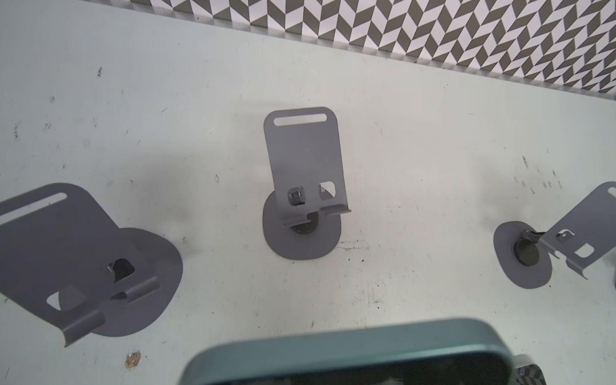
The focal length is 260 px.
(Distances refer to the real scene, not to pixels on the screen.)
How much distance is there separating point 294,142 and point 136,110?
0.21 m

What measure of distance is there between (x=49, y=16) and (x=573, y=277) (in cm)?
69.6

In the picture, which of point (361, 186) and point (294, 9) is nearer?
point (361, 186)

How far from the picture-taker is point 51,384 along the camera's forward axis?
209 millimetres

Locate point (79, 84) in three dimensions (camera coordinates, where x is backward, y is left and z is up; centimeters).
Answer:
(-32.8, 24.0, 10.5)

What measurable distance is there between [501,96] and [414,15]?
7.57 inches

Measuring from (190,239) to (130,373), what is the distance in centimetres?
10.7

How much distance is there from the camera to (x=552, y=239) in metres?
0.24

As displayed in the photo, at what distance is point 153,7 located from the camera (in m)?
0.41

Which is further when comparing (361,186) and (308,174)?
(361,186)

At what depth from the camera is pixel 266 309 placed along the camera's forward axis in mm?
241

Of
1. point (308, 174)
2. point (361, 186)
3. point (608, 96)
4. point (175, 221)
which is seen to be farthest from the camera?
point (608, 96)

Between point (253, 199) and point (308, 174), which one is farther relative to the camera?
point (253, 199)

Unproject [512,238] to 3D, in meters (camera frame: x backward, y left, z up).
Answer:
(-0.300, -0.267, -0.055)

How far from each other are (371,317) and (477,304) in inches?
5.05

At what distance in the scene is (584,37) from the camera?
1.313ft

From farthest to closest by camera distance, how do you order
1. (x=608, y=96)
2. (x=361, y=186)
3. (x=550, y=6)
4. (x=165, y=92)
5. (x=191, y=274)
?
(x=608, y=96) → (x=550, y=6) → (x=165, y=92) → (x=361, y=186) → (x=191, y=274)

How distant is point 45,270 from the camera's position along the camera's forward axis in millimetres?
168

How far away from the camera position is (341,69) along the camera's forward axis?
392 millimetres

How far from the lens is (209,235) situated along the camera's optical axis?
268 millimetres

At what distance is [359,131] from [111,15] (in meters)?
0.32

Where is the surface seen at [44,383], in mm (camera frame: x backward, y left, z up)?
(-209, 193, -132)

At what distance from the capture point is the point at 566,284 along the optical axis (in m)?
0.28
